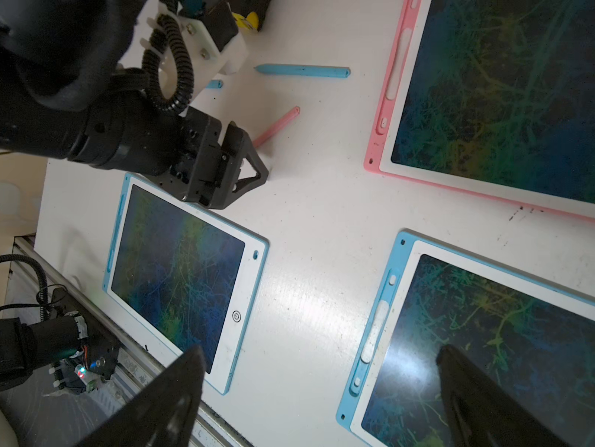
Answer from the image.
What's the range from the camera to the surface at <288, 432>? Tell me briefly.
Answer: Looking through the camera, the surface at <288, 432> is about 27.8 centimetres away.
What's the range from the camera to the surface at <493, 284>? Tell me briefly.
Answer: Looking through the camera, the surface at <493, 284> is about 18.7 centimetres away.
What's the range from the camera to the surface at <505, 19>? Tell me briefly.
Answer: Looking through the camera, the surface at <505, 19> is about 18.4 centimetres away.
